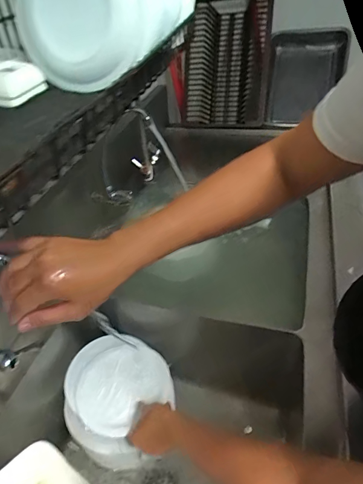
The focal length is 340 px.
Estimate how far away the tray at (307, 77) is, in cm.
122.2
